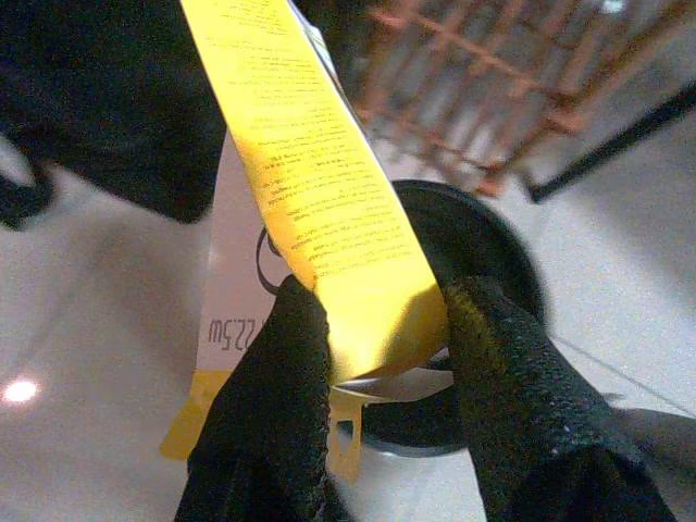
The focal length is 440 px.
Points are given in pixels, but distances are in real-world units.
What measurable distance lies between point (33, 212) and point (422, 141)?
0.574 meters

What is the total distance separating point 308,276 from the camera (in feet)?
0.320

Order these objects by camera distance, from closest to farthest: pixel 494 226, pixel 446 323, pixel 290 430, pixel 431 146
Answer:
pixel 290 430 → pixel 446 323 → pixel 494 226 → pixel 431 146

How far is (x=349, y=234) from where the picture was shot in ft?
0.341

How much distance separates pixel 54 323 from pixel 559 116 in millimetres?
671

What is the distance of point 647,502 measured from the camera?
0.056 m

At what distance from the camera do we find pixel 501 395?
0.067 metres

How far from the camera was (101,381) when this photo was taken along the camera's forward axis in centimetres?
59.1

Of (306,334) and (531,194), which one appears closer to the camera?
(306,334)

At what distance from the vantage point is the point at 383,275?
0.099 m

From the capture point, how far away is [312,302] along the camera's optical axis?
0.294ft

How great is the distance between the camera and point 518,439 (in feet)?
0.203

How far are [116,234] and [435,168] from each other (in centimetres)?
48.7

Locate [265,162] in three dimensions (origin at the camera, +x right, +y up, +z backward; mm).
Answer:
(-22, 25, -115)

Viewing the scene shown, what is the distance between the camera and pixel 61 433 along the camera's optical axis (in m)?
0.571

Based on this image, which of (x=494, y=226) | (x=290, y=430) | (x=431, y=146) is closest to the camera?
(x=290, y=430)

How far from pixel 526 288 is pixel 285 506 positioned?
45.3 cm

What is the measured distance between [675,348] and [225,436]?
0.809 m

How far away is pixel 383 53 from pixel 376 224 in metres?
0.432

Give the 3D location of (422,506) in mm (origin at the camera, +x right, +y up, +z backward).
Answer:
(97, -338, -606)

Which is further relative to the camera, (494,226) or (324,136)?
(494,226)

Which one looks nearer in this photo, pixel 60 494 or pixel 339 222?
pixel 339 222

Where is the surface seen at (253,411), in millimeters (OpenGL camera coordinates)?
(-14, -22, -65)
